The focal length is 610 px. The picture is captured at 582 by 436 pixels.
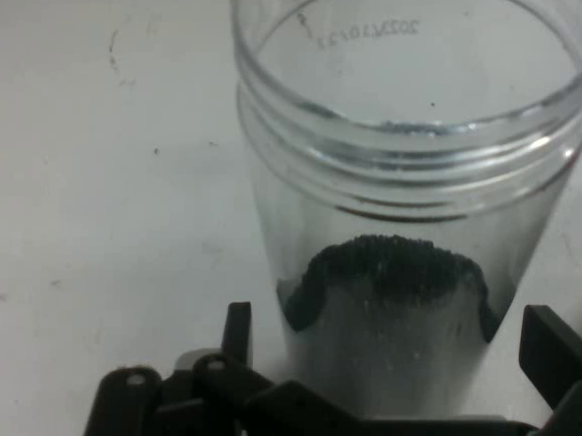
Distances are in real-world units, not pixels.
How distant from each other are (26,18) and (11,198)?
0.156 metres

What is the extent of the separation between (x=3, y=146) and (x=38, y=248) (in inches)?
3.04

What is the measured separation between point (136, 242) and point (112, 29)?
16.9 cm

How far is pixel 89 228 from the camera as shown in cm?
29.9

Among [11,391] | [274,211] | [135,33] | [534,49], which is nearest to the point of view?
[11,391]

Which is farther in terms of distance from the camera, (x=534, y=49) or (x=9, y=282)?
(x=534, y=49)

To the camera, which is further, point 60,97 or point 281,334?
point 60,97

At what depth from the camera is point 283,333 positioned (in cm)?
25.7

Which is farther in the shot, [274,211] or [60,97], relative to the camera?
[60,97]

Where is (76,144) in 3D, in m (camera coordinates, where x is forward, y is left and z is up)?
(0.333, 0.117, 0.040)

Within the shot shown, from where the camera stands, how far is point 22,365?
26.0 centimetres

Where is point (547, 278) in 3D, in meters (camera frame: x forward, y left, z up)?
(0.264, -0.110, -0.026)

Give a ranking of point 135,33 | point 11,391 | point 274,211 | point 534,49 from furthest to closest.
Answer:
point 135,33, point 534,49, point 274,211, point 11,391

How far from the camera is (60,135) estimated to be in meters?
0.338

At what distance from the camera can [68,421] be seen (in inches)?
9.61

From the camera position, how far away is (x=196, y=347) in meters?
0.258

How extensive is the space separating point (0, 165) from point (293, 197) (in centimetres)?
16.3

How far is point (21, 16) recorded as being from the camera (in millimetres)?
405

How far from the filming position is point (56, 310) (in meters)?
0.274

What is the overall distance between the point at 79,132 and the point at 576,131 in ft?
0.860

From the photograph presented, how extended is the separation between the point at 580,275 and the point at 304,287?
117 millimetres

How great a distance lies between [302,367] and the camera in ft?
0.819

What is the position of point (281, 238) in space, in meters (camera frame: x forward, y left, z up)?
(0.284, 0.004, -0.009)
